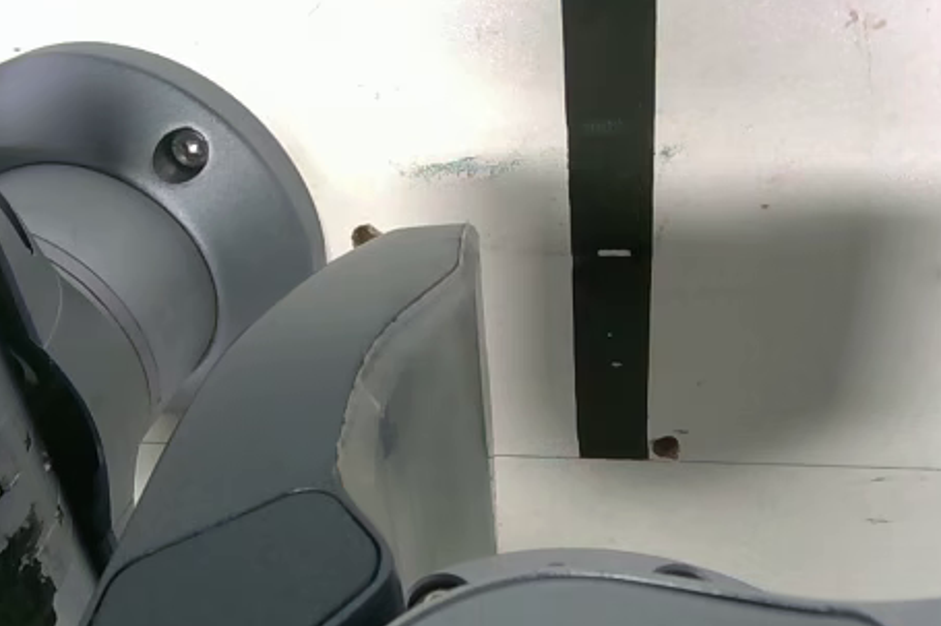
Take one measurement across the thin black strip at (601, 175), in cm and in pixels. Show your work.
Actual span: about 1.9 cm
Edge pixels: (569, 175), (652, 175)
Span in pixels = 652 - 569 = 83 px
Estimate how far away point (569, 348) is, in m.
0.220
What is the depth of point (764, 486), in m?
0.236
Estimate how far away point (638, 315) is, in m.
0.211
